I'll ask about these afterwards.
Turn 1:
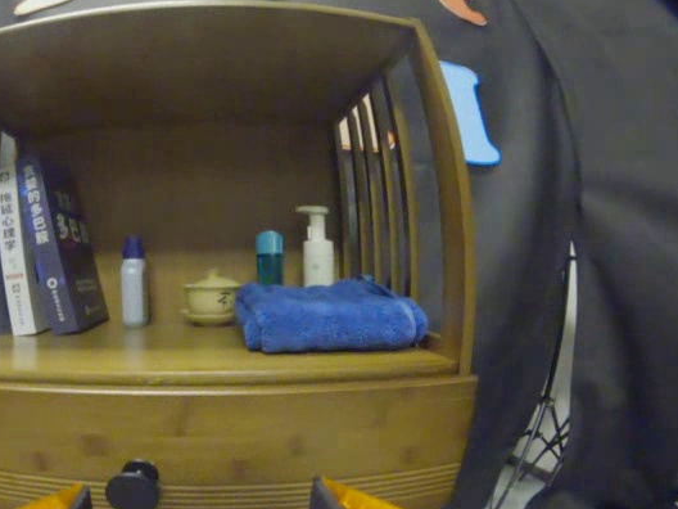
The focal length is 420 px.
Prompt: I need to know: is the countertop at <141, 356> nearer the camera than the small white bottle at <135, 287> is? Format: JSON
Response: {"answer": true}

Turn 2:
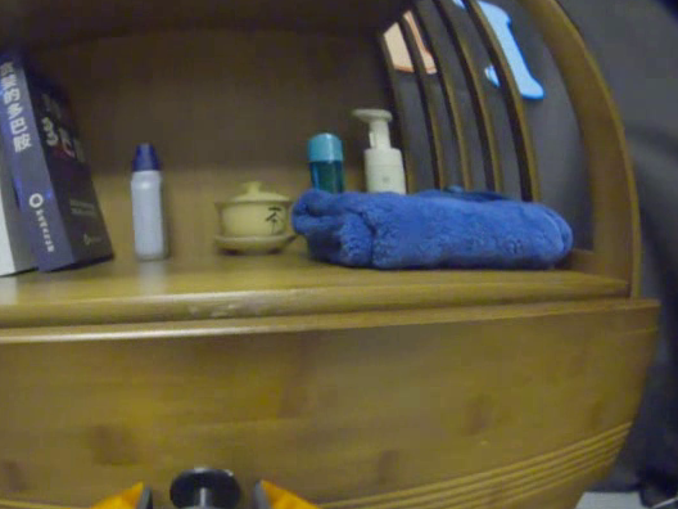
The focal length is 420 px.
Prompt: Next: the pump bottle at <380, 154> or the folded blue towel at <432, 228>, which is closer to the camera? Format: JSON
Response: {"answer": "folded blue towel"}

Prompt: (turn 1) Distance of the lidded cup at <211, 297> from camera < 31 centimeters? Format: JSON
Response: {"answer": false}

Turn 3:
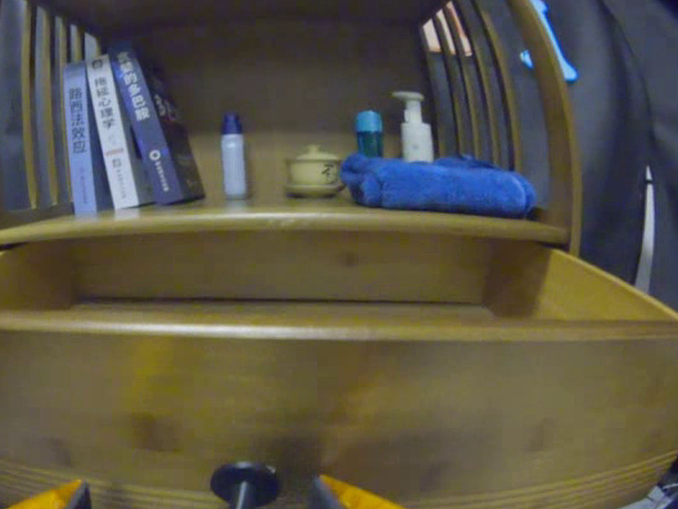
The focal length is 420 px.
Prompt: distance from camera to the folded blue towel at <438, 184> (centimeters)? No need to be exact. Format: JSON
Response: {"answer_cm": 38}

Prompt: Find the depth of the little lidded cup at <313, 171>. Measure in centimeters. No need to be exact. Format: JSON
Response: {"answer_cm": 55}

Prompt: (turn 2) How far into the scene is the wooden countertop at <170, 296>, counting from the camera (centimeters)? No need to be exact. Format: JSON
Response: {"answer_cm": 15}

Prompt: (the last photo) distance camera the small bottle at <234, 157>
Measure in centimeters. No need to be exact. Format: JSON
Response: {"answer_cm": 55}

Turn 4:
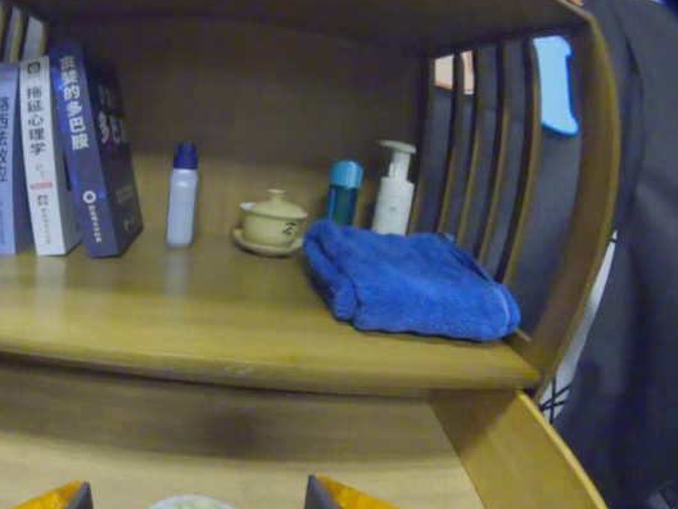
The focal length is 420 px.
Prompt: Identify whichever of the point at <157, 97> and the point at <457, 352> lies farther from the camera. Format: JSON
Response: {"answer": "point at <157, 97>"}

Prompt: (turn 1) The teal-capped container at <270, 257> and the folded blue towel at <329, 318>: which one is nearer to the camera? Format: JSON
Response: {"answer": "folded blue towel"}

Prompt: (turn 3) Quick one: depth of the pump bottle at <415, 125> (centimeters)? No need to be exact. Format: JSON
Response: {"answer_cm": 59}

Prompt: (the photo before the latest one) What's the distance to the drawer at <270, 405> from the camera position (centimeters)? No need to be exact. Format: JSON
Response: {"answer_cm": 13}

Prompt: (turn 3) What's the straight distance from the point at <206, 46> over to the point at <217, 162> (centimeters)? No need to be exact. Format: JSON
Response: {"answer_cm": 24}

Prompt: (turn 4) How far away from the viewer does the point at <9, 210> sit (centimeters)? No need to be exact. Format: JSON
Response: {"answer_cm": 33}

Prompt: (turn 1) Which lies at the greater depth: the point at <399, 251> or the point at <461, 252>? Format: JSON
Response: {"answer": "point at <399, 251>"}

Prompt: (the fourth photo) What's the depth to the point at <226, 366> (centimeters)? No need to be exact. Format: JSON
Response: {"answer_cm": 24}

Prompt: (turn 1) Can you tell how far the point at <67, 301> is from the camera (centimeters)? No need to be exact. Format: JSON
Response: {"answer_cm": 42}

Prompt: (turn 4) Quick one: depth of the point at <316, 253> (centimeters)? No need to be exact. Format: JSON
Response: {"answer_cm": 41}

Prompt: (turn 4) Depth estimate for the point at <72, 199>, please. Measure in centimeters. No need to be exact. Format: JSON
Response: {"answer_cm": 39}

